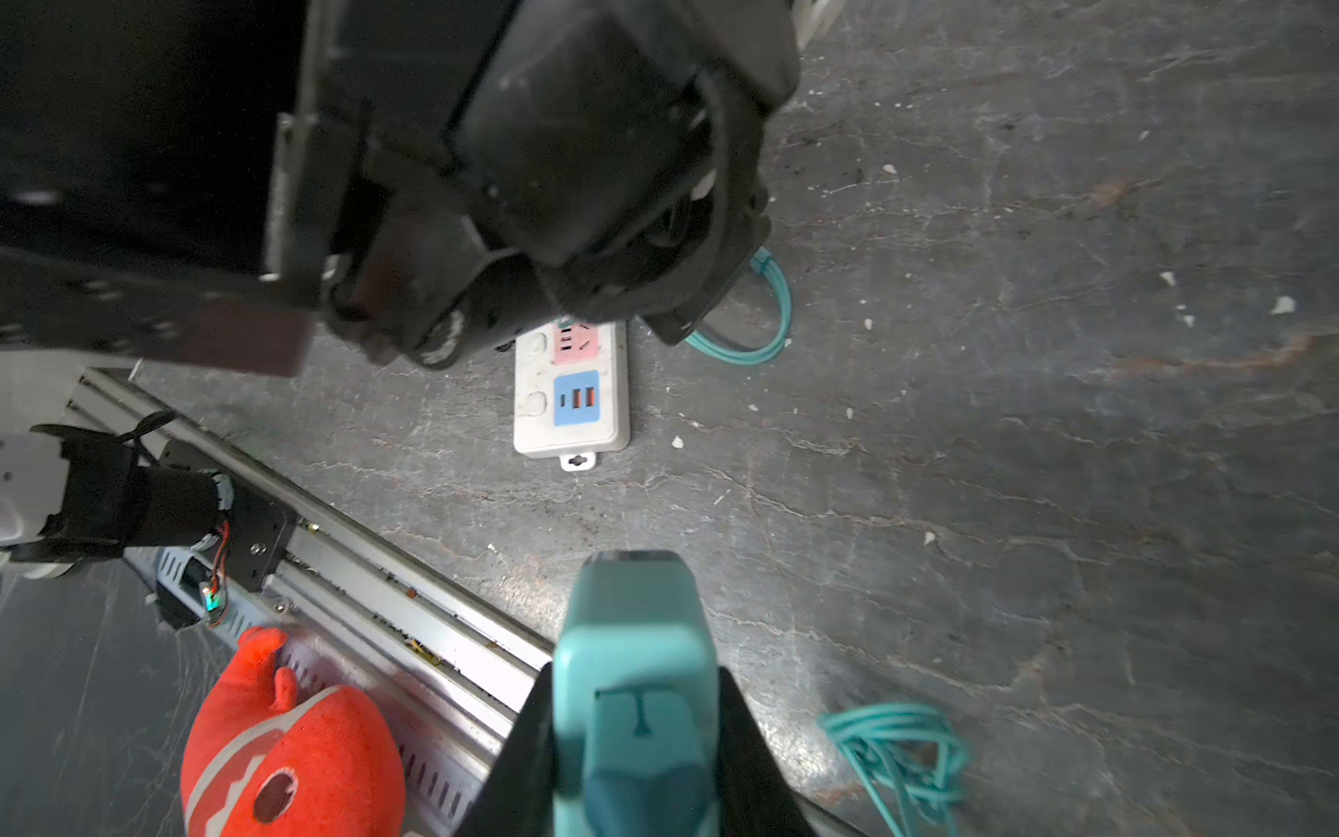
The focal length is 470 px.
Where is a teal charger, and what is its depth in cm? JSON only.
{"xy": [634, 655], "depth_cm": 7.2}
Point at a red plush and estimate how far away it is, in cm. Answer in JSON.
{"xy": [295, 768], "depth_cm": 27.1}
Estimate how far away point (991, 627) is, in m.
0.25
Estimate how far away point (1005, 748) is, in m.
0.24
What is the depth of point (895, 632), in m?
0.26
